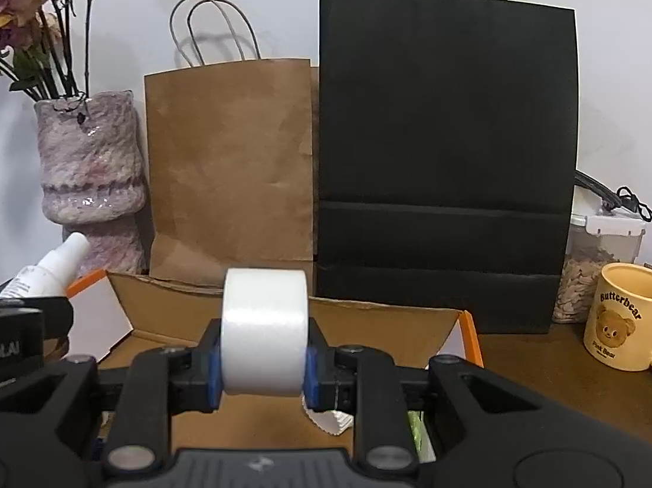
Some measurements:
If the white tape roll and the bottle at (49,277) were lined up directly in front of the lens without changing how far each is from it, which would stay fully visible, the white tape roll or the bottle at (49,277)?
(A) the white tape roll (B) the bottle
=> A
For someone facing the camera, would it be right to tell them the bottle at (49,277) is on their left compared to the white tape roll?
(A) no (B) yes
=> A
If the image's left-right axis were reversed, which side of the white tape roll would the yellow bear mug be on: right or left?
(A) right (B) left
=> B
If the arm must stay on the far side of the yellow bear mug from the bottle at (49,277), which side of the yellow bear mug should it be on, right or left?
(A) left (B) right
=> B
